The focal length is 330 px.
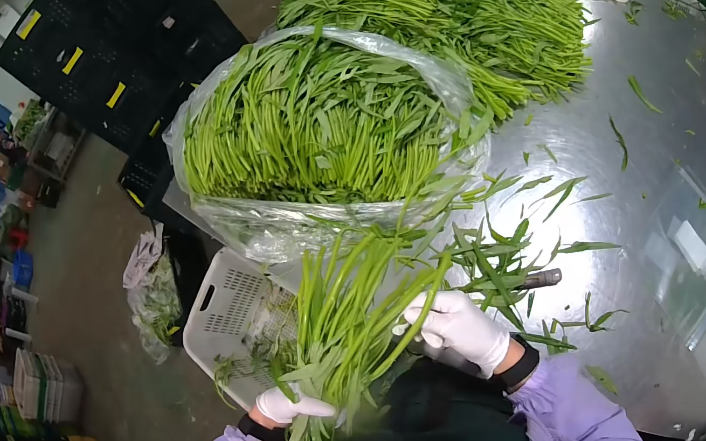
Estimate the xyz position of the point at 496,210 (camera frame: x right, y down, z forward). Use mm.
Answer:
(271, -19, 588)

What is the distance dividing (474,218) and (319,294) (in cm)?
35.7

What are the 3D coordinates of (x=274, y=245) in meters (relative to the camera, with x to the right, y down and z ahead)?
(-0.170, 0.054, 0.702)

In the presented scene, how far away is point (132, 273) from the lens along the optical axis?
5.300 feet

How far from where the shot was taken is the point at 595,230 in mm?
501

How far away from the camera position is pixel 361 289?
1.142 ft

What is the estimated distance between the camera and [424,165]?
2.143 ft

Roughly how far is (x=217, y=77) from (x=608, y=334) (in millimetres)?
936

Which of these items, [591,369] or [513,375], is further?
[591,369]

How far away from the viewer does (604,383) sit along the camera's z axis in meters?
0.400

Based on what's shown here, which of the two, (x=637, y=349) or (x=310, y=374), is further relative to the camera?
(x=637, y=349)

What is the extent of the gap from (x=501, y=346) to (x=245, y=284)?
1.078m

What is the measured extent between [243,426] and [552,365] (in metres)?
0.387

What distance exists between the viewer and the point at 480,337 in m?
0.315

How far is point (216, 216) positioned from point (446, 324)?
59.3cm

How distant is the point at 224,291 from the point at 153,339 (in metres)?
0.749

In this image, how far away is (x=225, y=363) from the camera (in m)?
0.992

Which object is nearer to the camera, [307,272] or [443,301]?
[443,301]

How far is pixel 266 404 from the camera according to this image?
0.368 meters

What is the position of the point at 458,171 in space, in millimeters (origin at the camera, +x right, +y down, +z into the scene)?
(211, -97, 634)

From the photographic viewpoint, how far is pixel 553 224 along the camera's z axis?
536mm
